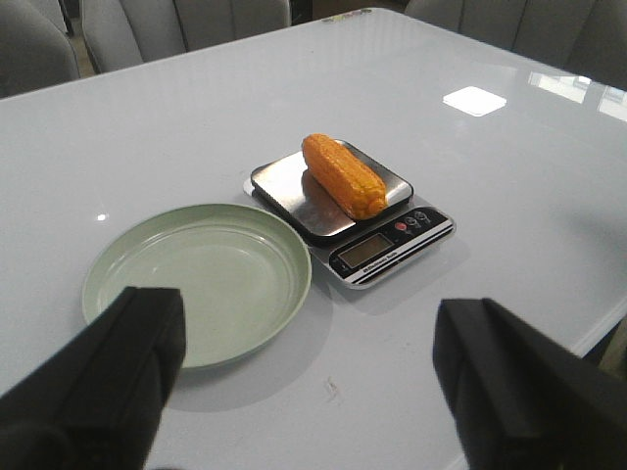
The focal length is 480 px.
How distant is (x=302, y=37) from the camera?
990 millimetres

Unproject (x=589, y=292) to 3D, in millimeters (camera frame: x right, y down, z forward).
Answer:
(256, 74, 451)

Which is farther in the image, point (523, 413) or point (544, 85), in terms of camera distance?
point (544, 85)

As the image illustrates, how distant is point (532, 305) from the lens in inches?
17.25

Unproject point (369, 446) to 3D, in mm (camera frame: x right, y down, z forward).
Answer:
(39, 164, 339)

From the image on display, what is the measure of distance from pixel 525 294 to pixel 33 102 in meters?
0.755

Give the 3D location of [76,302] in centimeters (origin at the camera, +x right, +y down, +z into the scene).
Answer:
(-21.5, 8.1, 43.9)

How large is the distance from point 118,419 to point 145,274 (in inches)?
16.04

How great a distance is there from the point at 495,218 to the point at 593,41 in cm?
70.4

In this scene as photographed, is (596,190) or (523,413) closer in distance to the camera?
(523,413)

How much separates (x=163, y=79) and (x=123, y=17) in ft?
1.176

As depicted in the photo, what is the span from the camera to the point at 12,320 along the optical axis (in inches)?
16.68

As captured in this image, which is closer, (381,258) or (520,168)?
(381,258)

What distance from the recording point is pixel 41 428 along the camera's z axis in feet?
0.216

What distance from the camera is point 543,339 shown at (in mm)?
85

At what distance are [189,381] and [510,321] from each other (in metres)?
0.334

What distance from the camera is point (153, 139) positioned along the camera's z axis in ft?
2.212

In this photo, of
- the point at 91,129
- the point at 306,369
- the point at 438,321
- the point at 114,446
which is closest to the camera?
the point at 114,446

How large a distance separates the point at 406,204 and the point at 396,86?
36.2cm

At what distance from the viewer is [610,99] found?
30.14 inches

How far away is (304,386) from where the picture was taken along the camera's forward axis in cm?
37.4

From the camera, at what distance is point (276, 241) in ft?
1.572

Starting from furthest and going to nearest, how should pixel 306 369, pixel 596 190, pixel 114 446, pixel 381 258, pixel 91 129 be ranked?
pixel 91 129 → pixel 596 190 → pixel 381 258 → pixel 306 369 → pixel 114 446
